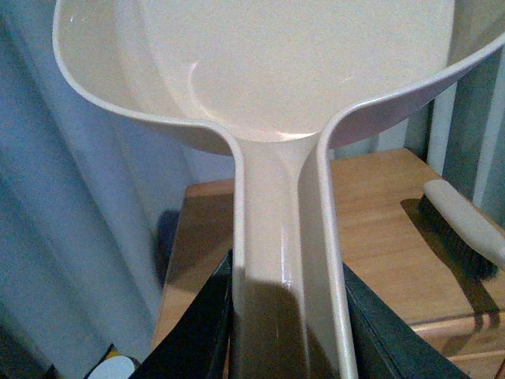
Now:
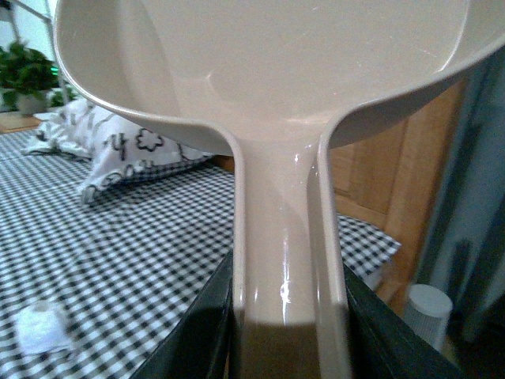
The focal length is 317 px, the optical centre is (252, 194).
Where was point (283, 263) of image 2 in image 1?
moved
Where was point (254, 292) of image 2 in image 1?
moved
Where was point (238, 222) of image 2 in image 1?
moved
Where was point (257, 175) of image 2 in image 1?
moved
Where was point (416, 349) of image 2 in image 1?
on the gripper
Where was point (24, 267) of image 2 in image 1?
out of view
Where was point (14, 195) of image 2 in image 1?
out of view
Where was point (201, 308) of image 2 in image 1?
on the gripper
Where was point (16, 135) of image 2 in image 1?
out of view
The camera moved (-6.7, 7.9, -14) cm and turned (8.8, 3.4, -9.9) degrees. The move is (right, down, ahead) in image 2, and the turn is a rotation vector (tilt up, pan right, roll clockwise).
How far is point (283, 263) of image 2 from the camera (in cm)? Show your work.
Match in image 1: it moved, so can't triangulate
Depth ≈ 9.0 cm
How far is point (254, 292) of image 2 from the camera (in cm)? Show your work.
Match in image 1: it moved, so can't triangulate
Depth ≈ 8.5 cm
